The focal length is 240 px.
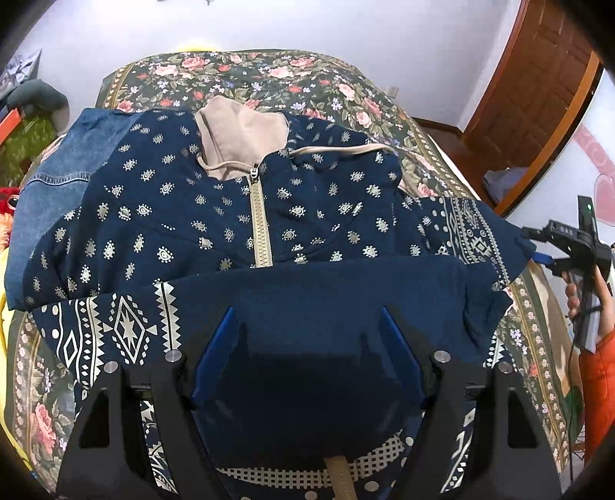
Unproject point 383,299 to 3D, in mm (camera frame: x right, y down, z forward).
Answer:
(52, 36, 155)

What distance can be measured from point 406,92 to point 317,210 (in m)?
1.705

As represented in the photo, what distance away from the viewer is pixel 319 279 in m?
0.154

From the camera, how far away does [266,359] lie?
129 millimetres

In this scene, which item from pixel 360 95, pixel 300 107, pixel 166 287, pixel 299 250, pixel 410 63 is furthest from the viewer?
pixel 410 63

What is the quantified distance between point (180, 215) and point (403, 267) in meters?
0.163

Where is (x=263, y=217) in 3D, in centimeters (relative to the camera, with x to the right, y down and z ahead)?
(-3.7, -2.5, 19.7)

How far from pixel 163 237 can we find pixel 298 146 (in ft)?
0.522

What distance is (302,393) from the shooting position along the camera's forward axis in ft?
0.404

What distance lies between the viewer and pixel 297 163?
0.653ft

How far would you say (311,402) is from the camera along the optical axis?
0.398 ft

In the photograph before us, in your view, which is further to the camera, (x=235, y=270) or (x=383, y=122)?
(x=383, y=122)

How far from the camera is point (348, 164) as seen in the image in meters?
0.192

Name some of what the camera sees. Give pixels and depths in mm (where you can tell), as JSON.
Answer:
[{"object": "denim garment", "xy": [50, 184]}, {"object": "navy patterned zip hoodie", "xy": [238, 215], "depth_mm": 191}, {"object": "floral cover", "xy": [268, 77], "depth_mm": 405}]

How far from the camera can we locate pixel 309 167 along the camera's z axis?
203 mm

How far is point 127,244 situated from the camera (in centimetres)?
12.4

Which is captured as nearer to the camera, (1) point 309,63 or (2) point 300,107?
(2) point 300,107

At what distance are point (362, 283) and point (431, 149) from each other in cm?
42.0
